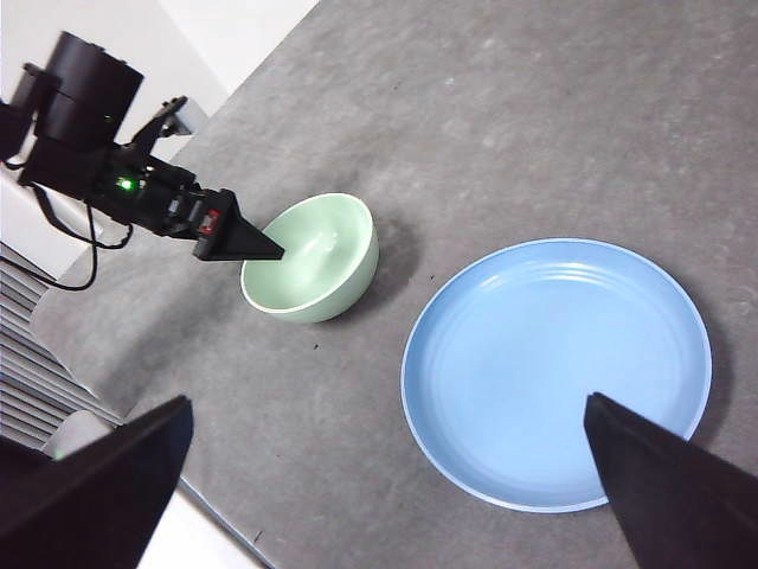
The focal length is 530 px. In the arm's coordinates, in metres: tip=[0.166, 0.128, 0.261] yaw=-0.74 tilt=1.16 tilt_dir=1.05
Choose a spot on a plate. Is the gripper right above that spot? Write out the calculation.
Plate: at (548, 323)
Going straight down, the gripper lands: below the picture
Offset right in the picture ≈ 0.017 m
Offset up in the picture ≈ 0.181 m
Picture right, in the arm's axes = (cos(yaw), sin(yaw)) = (cos(-0.74), sin(-0.74)) = (0.738, -0.674)
Picture up, in the arm's axes = (-sin(yaw), cos(yaw)) = (0.674, 0.738)
Move = offset right × picture right + offset up × picture up = 0.017 × (0.738, -0.674) + 0.181 × (0.674, 0.738) = (0.135, 0.122) m
Target = tip + move = (0.166, 0.128) + (0.135, 0.122) = (0.301, 0.250) m
Length of the move = √(0.135² + 0.122²) = 0.182 m
Lined up (within 0.02 m)? 0.182 ≥ 0.02, so no
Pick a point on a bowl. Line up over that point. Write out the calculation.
Bowl: at (325, 272)
Going straight down, the gripper lands: below the picture
Offset right in the picture ≈ -0.176 m
Offset up in the picture ≈ 0.300 m
Picture right, in the arm's axes = (cos(yaw), sin(yaw)) = (cos(-0.74), sin(-0.74)) = (0.738, -0.674)
Picture up, in the arm's axes = (-sin(yaw), cos(yaw)) = (0.674, 0.738)
Move = offset right × picture right + offset up × picture up = -0.176 × (0.738, -0.674) + 0.300 × (0.674, 0.738) = (0.072, 0.340) m
Target = tip + move = (0.166, 0.128) + (0.072, 0.340) = (0.238, 0.468) m
Length of the move = √(0.072² + 0.340²) = 0.348 m
Already lined up (within 0.02 m)? 0.348 ≥ 0.02, so no
